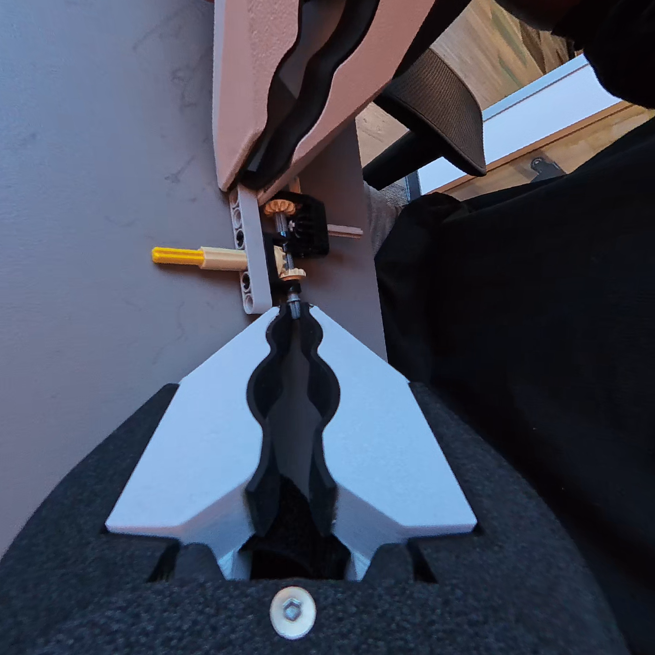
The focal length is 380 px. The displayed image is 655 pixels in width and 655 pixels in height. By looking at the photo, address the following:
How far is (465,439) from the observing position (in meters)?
0.082

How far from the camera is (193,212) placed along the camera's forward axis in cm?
13.1

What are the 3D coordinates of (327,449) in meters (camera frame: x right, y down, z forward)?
(0.000, 0.026, 0.077)

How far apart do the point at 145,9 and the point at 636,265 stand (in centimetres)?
29.4

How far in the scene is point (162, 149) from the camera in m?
0.126

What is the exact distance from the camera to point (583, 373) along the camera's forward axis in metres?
0.255

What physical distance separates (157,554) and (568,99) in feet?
6.013

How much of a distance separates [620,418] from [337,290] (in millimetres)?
193

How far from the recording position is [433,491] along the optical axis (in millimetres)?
70

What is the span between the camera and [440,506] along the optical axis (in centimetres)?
6.7

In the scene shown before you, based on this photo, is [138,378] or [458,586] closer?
[458,586]

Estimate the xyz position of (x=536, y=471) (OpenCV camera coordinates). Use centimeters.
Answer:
(13.6, 9.6, 25.4)

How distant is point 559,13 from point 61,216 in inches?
16.09

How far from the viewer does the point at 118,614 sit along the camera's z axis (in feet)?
0.147

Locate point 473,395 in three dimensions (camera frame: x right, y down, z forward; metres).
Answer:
(0.109, 0.053, 0.293)

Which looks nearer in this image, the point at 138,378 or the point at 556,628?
the point at 556,628

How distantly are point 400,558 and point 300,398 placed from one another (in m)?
0.097

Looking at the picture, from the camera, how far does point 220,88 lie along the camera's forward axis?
0.119m

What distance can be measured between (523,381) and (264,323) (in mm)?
223

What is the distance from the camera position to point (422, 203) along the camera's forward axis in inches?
17.99
